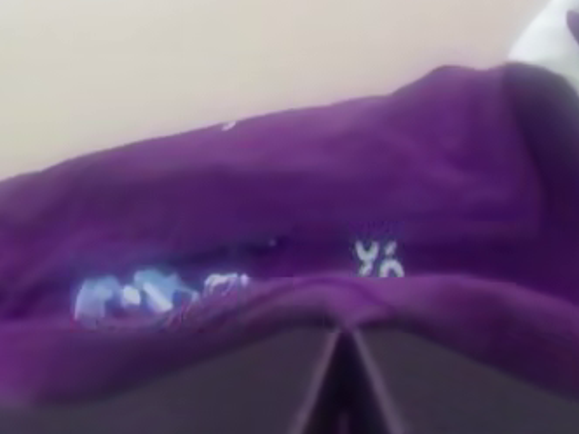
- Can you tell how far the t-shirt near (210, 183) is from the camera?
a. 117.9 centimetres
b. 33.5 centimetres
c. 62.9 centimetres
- b. 33.5 centimetres
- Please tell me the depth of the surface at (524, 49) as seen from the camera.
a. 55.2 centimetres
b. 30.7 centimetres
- b. 30.7 centimetres
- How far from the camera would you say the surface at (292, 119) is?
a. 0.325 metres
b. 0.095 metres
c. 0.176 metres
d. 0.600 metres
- a. 0.325 metres
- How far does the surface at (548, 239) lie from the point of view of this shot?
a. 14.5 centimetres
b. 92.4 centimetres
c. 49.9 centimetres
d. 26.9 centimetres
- d. 26.9 centimetres
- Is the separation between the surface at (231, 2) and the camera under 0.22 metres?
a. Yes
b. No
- b. No
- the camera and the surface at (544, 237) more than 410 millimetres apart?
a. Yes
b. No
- b. No
